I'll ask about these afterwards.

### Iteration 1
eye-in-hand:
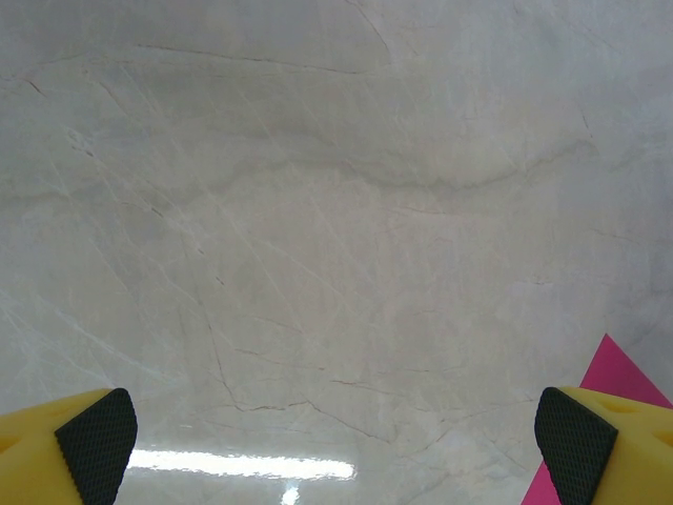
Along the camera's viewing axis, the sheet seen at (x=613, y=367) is 319 mm out.
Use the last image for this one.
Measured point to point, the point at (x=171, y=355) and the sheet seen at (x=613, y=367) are 325 mm apart.

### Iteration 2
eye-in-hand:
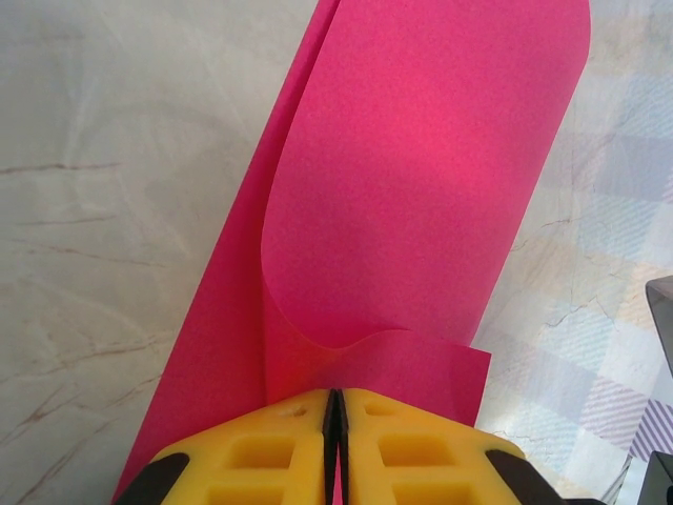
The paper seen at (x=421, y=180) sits 94 mm from the camera.

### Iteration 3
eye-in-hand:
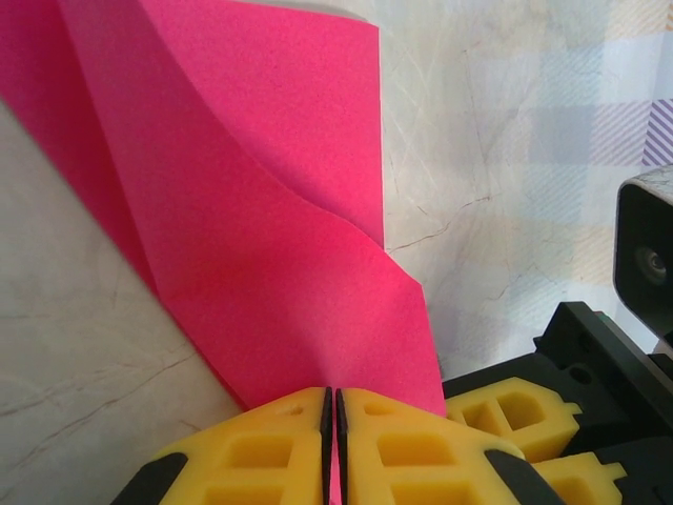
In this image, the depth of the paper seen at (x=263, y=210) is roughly 78 mm.
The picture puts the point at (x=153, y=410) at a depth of 72 mm.
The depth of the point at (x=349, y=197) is 101 mm.
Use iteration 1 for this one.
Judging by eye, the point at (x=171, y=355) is 177 mm from the camera.
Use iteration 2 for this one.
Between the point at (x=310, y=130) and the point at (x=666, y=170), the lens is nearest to the point at (x=310, y=130).

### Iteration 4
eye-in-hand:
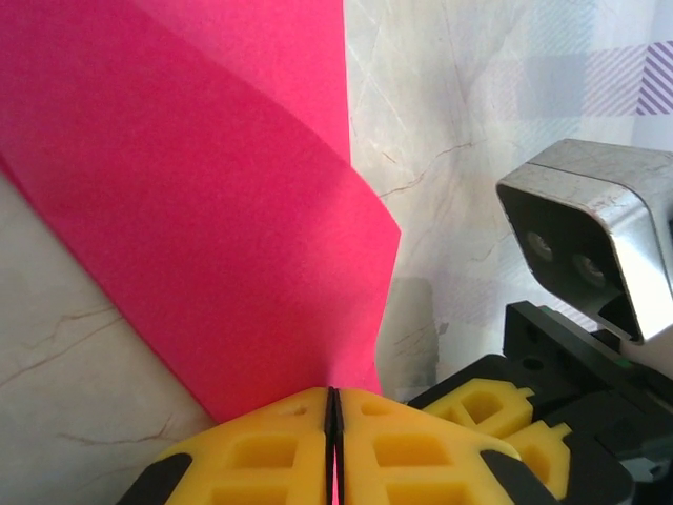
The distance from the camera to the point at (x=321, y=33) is 82 mm.
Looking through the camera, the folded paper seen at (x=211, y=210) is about 68 mm away.
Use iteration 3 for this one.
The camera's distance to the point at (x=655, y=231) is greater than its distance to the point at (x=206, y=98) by 23 mm.

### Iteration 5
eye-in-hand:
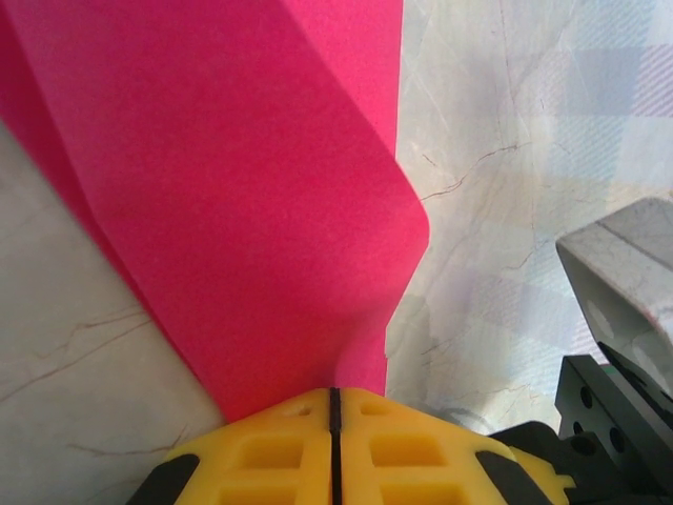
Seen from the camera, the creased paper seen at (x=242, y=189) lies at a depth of 65 mm.

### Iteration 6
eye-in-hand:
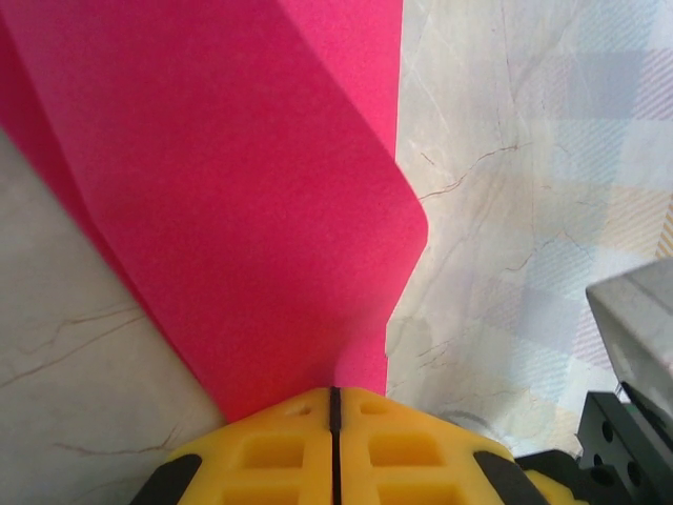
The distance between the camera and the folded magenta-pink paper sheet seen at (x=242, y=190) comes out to 65 mm.
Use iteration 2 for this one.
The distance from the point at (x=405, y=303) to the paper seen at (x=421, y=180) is 31 mm.
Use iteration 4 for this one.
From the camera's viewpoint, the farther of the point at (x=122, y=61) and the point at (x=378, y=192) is the point at (x=378, y=192).
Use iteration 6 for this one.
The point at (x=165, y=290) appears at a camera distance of 60 mm.
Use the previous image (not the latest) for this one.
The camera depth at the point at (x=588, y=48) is 167 mm.
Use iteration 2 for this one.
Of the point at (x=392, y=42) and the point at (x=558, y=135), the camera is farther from the point at (x=558, y=135).
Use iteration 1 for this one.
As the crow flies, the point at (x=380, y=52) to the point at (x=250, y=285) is 133 mm.
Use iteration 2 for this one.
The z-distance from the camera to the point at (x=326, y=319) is 86 mm.
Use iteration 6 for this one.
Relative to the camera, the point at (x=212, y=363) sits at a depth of 69 mm.
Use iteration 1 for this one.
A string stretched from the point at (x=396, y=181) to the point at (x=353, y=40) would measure 73 mm.
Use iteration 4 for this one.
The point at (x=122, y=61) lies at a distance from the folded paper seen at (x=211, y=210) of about 24 mm.
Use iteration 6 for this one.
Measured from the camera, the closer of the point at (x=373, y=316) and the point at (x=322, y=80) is the point at (x=322, y=80).
